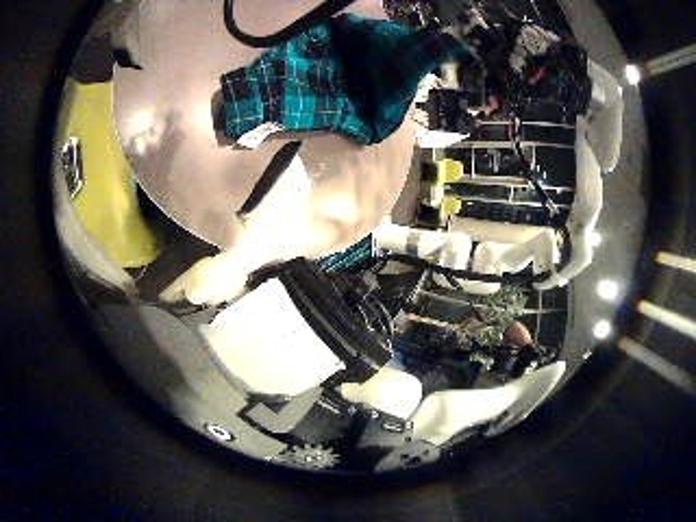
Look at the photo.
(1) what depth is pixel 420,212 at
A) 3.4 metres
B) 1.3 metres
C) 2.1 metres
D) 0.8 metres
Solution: A) 3.4 metres
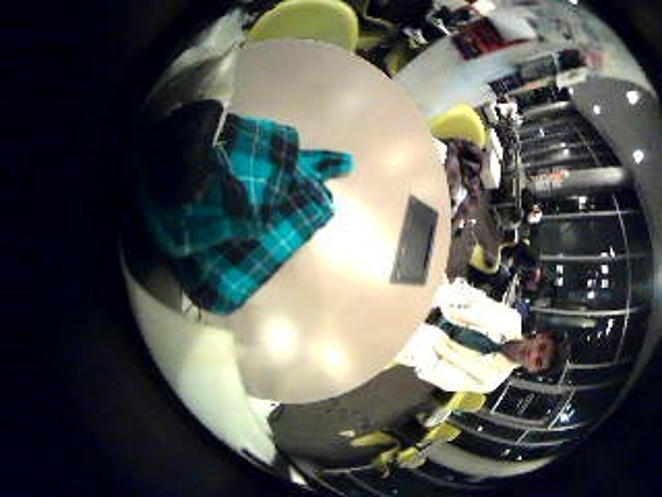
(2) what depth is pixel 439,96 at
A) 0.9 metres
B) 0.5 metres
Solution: A) 0.9 metres
